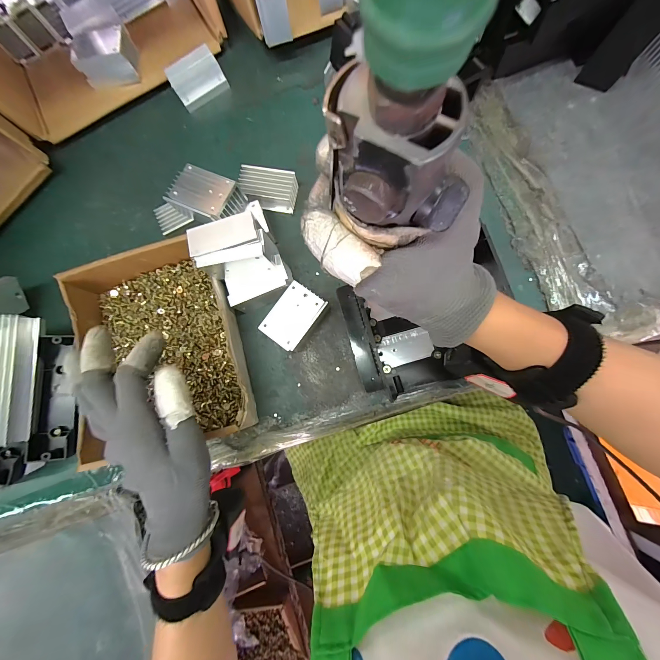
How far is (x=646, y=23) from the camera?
28.7 cm

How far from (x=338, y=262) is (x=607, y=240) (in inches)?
14.81

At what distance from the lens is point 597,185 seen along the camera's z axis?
1.100ft

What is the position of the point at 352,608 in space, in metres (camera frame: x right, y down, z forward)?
(0.014, 0.177, 0.186)

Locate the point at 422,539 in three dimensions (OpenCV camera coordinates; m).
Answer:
(0.067, 0.151, 0.210)

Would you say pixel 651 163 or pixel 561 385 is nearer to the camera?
pixel 561 385

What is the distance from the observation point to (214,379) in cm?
33.0

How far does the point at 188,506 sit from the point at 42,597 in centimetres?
29.9

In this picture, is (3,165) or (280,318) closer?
(280,318)

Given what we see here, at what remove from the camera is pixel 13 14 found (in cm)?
37.1

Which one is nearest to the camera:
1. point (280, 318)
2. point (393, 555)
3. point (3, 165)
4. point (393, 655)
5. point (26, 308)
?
point (393, 655)

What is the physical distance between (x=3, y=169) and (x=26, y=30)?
182 mm

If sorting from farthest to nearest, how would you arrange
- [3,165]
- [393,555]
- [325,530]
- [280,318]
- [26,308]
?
[3,165] > [26,308] > [280,318] > [325,530] > [393,555]

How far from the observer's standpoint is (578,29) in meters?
0.322

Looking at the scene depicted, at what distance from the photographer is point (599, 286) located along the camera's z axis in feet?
1.032

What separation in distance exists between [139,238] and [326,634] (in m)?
0.451

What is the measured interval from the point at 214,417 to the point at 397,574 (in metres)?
0.222

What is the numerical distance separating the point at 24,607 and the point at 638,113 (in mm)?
903

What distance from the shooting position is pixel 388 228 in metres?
0.115

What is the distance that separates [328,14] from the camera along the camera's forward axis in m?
0.366

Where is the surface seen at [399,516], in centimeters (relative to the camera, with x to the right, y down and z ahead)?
(5.3, 14.1, 22.1)

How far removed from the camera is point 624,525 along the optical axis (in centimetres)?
63.1
